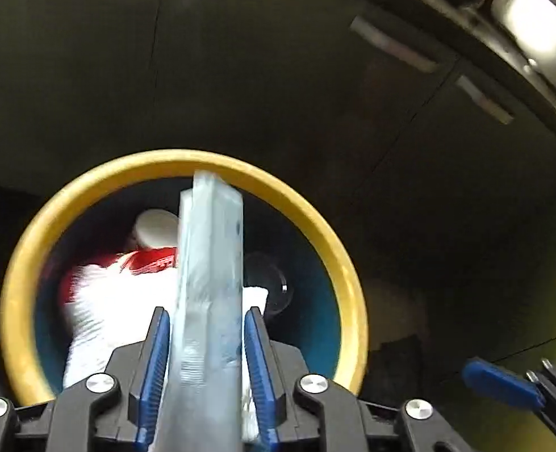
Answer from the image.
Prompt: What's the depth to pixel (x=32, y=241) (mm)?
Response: 168

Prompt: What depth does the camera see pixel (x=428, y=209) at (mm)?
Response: 703

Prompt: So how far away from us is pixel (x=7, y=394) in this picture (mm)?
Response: 529

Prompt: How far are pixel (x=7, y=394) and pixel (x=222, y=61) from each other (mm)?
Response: 797

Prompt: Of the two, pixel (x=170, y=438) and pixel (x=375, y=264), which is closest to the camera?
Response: pixel (x=170, y=438)

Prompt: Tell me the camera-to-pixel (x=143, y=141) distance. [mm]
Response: 579

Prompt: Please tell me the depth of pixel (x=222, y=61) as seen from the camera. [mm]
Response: 438

